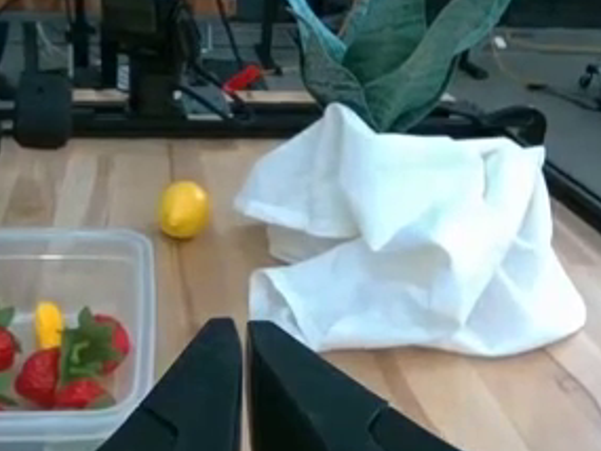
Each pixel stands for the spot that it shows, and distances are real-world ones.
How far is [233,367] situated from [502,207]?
37.4 centimetres

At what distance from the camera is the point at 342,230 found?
45.0cm

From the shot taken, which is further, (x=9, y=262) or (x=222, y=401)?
(x=9, y=262)

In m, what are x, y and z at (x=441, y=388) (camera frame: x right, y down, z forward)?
(0.075, 0.090, 0.392)

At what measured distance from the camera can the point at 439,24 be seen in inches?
15.78

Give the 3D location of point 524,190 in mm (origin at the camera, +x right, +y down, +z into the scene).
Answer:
(135, -21, 449)

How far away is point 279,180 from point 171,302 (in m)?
0.108

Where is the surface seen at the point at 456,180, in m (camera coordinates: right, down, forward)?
(0.093, -0.028, 0.439)

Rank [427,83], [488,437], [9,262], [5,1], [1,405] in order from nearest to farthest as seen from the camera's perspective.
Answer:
1. [1,405]
2. [488,437]
3. [9,262]
4. [427,83]
5. [5,1]

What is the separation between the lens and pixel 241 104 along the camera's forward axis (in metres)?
0.754

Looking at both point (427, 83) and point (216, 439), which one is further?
point (427, 83)

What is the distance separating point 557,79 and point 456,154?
4.203 m

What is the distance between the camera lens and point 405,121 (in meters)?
0.479

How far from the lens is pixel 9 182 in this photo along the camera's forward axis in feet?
1.908

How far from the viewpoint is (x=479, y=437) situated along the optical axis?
36.2cm

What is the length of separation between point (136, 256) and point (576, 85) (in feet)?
14.006

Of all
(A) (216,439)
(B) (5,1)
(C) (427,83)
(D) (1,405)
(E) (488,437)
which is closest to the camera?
(A) (216,439)

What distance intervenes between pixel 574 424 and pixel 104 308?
267mm

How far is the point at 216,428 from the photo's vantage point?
0.069 metres

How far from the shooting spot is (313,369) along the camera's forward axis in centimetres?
8.7

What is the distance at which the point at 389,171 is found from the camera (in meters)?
0.426

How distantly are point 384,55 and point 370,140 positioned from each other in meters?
0.056

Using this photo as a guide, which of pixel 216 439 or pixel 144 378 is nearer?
pixel 216 439
